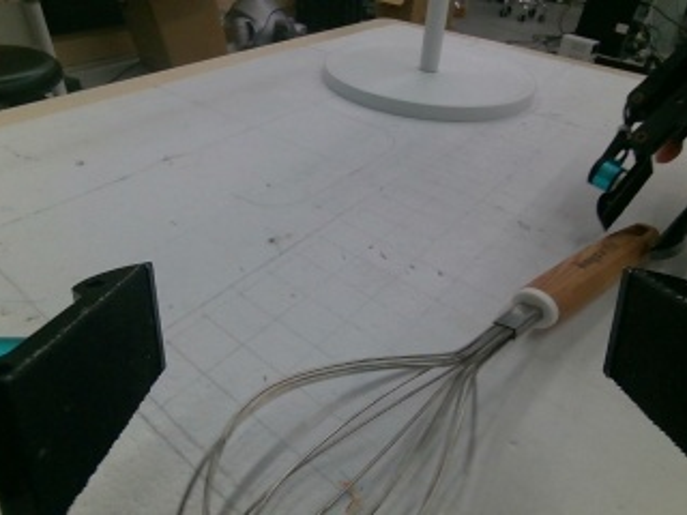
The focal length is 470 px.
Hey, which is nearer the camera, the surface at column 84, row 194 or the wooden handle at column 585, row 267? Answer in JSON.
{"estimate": "wooden handle at column 585, row 267"}
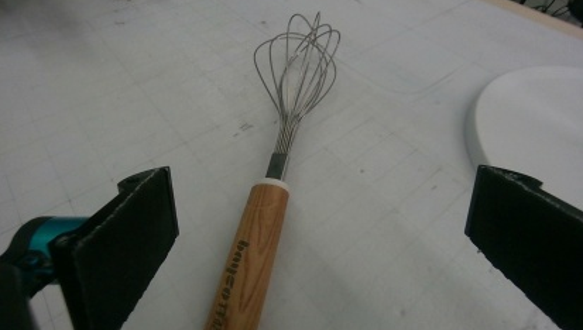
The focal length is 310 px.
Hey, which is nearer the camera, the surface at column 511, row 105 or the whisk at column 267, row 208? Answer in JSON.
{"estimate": "whisk at column 267, row 208"}
